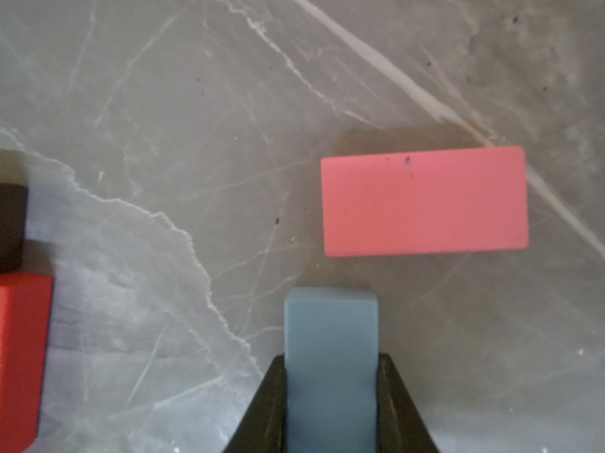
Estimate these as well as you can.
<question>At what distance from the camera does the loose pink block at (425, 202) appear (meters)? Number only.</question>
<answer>0.082</answer>
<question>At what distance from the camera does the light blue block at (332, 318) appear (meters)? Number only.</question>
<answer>0.083</answer>
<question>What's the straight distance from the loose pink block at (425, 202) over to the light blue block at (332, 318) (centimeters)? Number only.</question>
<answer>4.2</answer>
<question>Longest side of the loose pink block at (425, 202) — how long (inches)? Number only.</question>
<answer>2.3</answer>
